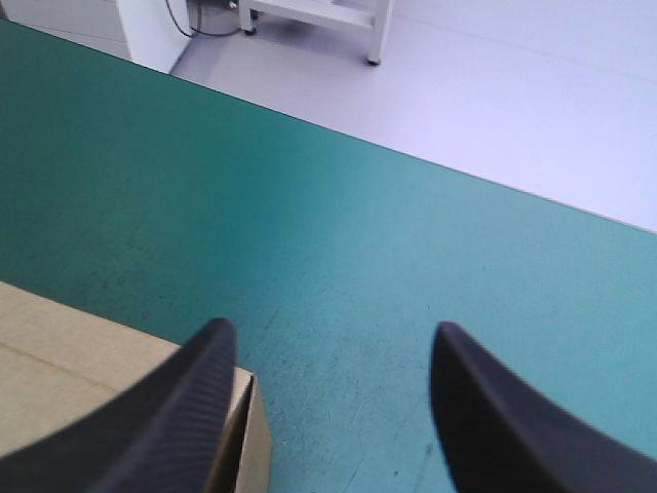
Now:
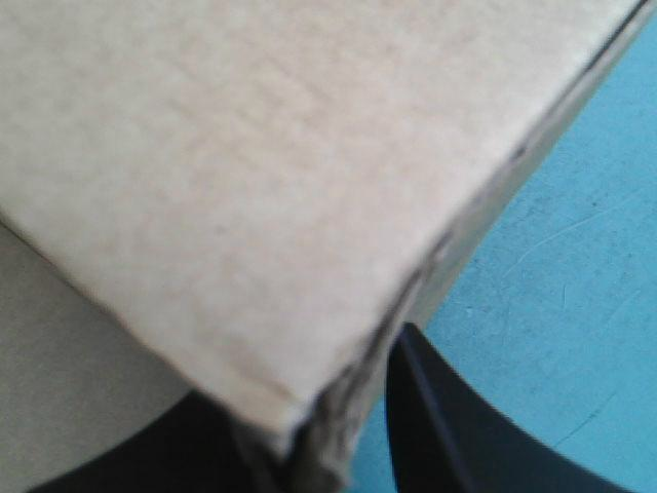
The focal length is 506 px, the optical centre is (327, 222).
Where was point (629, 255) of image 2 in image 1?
[357, 380]
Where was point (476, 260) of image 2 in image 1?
[283, 412]
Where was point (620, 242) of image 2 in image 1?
[352, 375]
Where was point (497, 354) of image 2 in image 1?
[302, 461]
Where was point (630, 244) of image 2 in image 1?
[357, 375]
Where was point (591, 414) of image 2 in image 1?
[353, 475]
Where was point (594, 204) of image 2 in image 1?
[336, 358]
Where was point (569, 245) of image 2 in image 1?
[327, 386]
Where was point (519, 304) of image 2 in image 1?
[309, 429]
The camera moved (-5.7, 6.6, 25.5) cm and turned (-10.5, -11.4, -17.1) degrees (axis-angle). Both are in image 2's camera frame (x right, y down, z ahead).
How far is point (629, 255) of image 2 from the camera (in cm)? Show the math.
Match in image 1: (357, 380)
Lens distortion: small
Without the rotation = (357, 380) rotated by (10.5, 11.4, 17.1) degrees = (422, 303)
Disparity in x = 422 − 629 = -207 px
Pixels from centre = 422 − 327 = 95 px
Depth = (focal length × move right − pixels from centre × move ahead) / disparity = (506 × (-5.7) − 95 × 25.5) / (-207) = (-2884.2 − 2422.5) / (-207) = -5306.7 / (-207) = 25.6 cm
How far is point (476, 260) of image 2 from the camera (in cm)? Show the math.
Match in image 1: (283, 412)
Lens distortion: small
Without the rotation = (283, 412) rotated by (10.5, 11.4, 17.1) degrees = (345, 307)
Disparity in x = 345 − 476 = -131 px
Pixels from centre = 345 − 327 = 18 px
Depth = (focal length × move right − pixels from centre × move ahead) / disparity = (506 × (-5.7) − 18 × 25.5) / (-131) = (-2884.2 − 459) / (-131) = -3343.2 / (-131) = 25.5 cm
